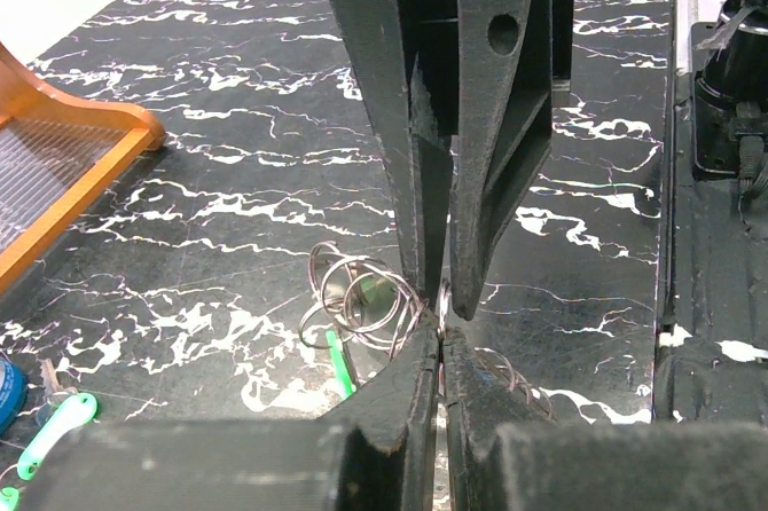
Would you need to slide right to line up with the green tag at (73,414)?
no
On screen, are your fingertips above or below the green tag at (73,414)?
above
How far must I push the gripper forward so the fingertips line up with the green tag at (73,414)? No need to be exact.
3 centimetres
